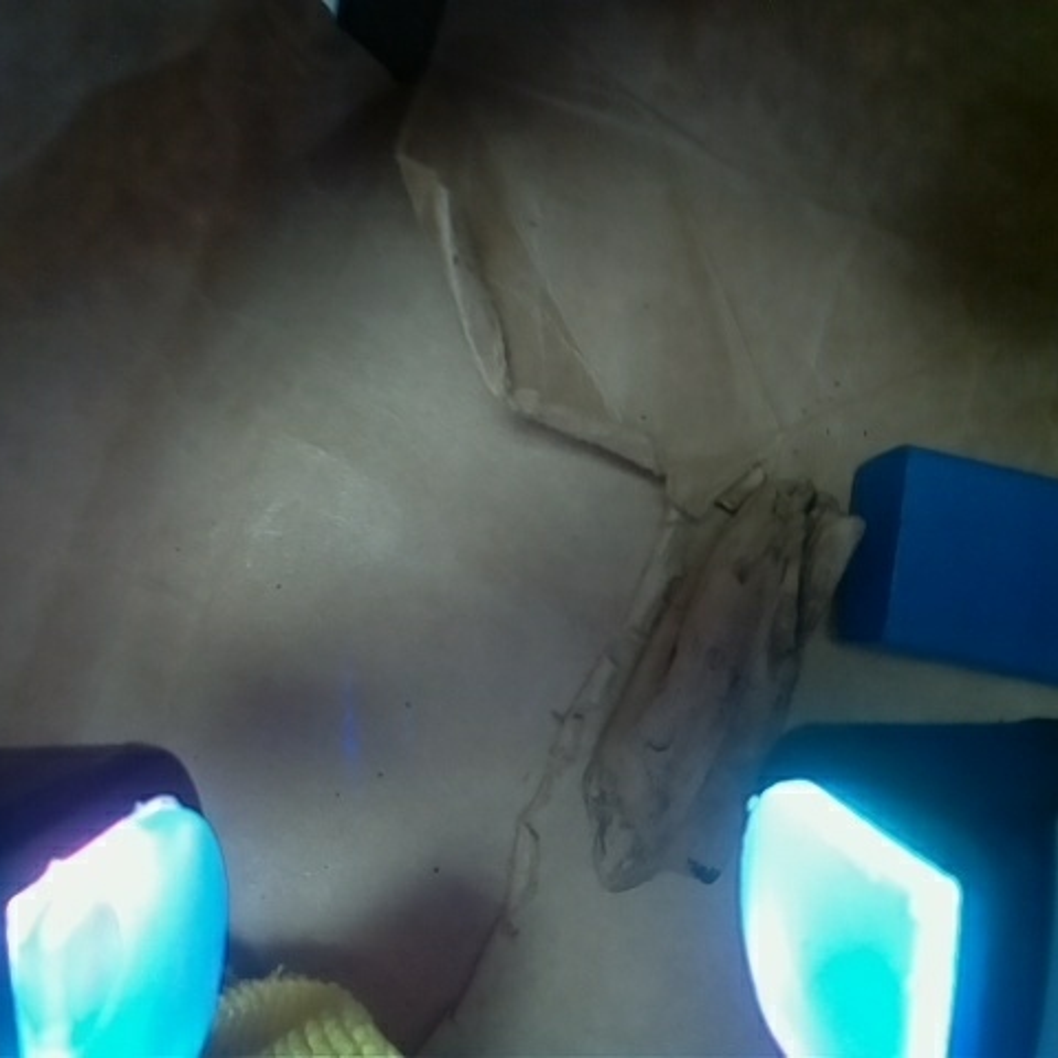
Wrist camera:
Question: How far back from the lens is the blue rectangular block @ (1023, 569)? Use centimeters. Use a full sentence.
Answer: From the viewpoint of this photo, the blue rectangular block @ (1023, 569) is 10 cm away.

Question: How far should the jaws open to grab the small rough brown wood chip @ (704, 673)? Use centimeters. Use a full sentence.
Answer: The estimated width of the small rough brown wood chip @ (704, 673) is 2 cm.

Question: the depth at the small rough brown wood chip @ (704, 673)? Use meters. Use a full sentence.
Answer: From where the picture was taken, the small rough brown wood chip @ (704, 673) is about 0.10 m away.

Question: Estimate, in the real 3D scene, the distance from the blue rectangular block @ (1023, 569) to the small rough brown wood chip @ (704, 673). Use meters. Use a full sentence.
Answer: The direct distance between the blue rectangular block @ (1023, 569) and the small rough brown wood chip @ (704, 673) works out to 0.05 m.

